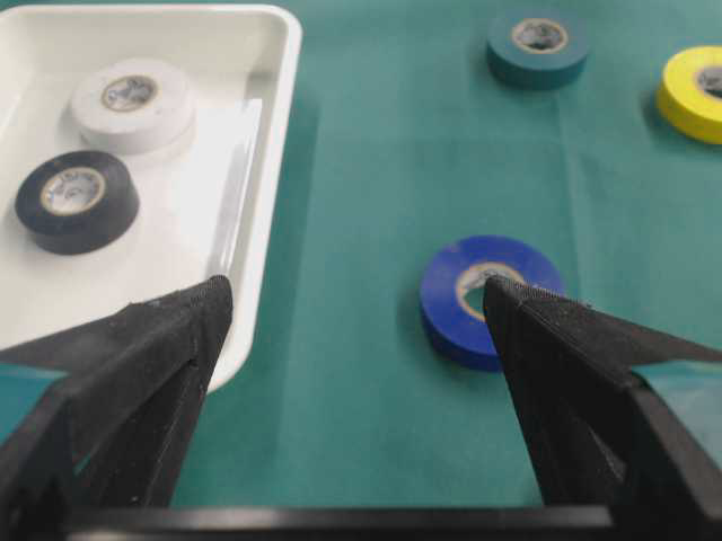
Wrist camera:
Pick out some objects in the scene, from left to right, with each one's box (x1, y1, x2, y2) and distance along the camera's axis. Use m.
1. white plastic tray: [0, 5, 301, 389], 0.449 m
2. black tape roll: [15, 151, 139, 255], 0.426 m
3. white tape roll: [71, 59, 195, 154], 0.469 m
4. blue tape roll: [420, 236, 564, 371], 0.365 m
5. blue tape roll: [487, 7, 589, 89], 0.502 m
6. yellow tape roll: [657, 46, 722, 144], 0.461 m

